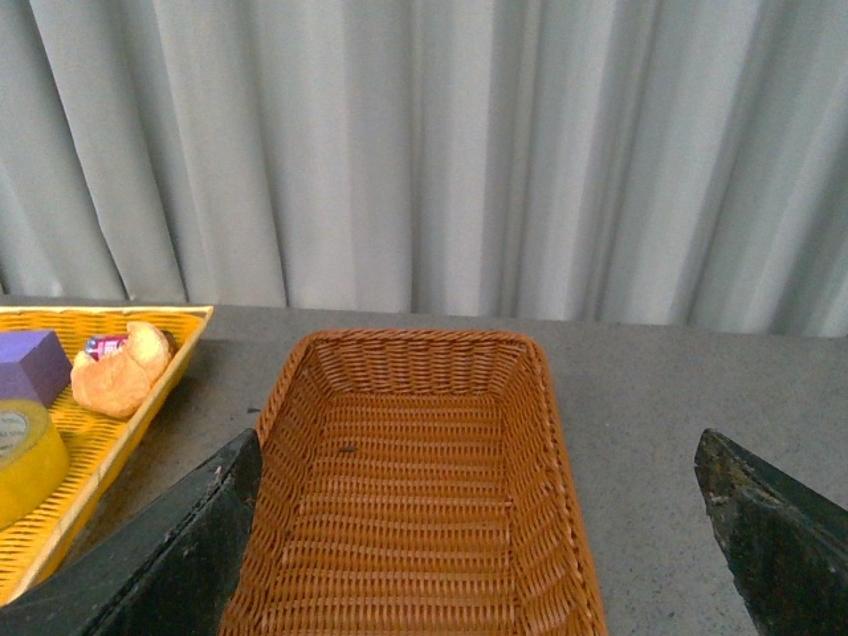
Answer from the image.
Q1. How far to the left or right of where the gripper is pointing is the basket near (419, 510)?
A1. 1.3 cm to the left or so.

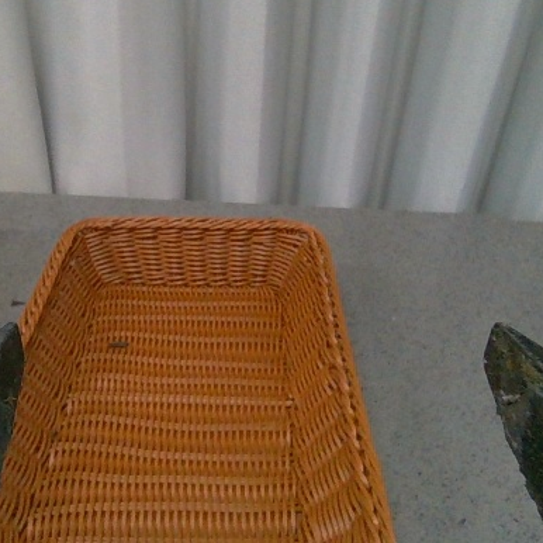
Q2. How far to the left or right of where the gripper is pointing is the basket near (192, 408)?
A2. 1.3 cm to the left or so.

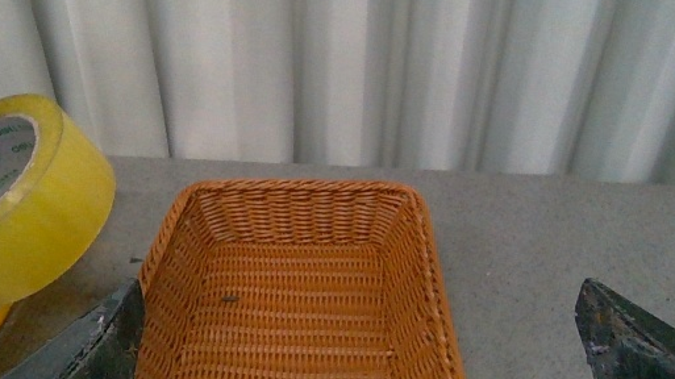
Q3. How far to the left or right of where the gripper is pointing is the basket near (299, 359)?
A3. 1.5 cm to the left or so.

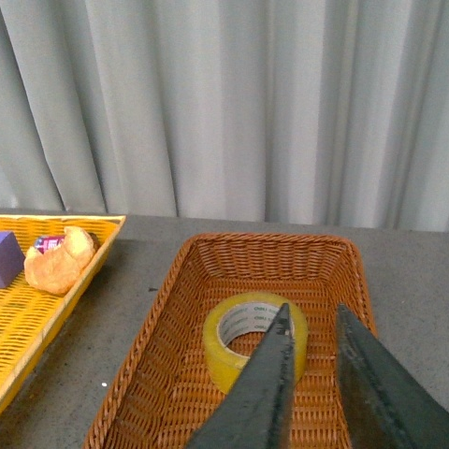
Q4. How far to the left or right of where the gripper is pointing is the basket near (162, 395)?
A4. 11.9 cm to the left or so.

